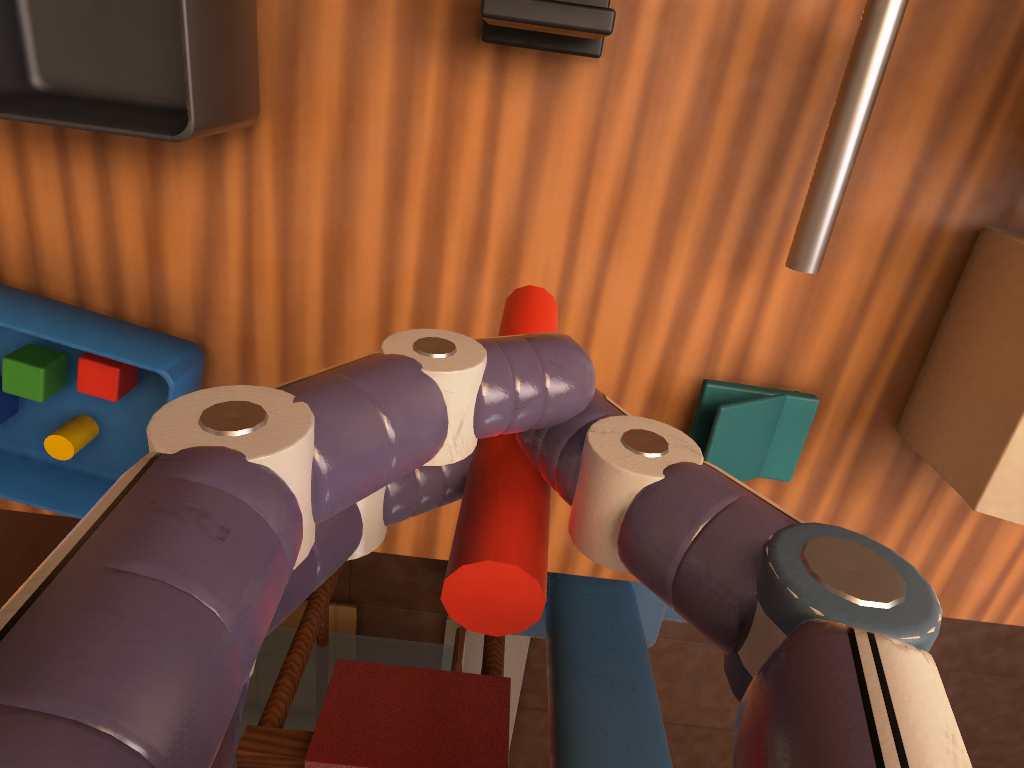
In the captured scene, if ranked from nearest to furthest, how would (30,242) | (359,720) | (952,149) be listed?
(952,149) < (30,242) < (359,720)

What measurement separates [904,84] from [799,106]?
0.052 m

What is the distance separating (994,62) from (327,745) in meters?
1.173

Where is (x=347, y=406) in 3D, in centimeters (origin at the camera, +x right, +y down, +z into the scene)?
(-2.1, 0.3, 8.4)

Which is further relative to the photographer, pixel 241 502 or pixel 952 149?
pixel 952 149

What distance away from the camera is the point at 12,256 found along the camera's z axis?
15.30 inches

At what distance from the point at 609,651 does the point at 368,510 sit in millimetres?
1004

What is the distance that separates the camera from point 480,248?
1.247 feet

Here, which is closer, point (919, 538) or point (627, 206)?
point (627, 206)

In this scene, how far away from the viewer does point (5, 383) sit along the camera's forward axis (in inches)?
15.46

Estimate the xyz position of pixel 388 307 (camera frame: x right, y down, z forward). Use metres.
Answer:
(-0.073, -0.045, 0.397)

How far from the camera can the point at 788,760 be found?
61mm

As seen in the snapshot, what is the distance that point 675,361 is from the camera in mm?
407

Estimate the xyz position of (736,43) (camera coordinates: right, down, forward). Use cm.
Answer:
(11.1, -16.9, 33.3)

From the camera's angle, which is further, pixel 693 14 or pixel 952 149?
pixel 952 149

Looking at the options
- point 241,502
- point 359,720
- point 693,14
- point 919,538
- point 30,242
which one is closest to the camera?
point 241,502

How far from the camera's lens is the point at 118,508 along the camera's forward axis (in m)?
0.061

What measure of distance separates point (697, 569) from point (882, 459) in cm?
40.6

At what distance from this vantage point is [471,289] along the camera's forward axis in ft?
1.282

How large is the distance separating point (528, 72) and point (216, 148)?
171 millimetres

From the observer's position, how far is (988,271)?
0.358 metres

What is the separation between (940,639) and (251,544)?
201.3 cm

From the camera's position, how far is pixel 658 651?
168.9 cm
